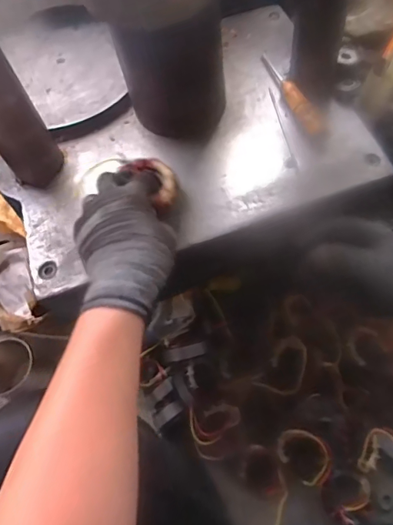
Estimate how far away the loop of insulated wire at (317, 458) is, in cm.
69.8
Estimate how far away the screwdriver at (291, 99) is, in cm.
64.0
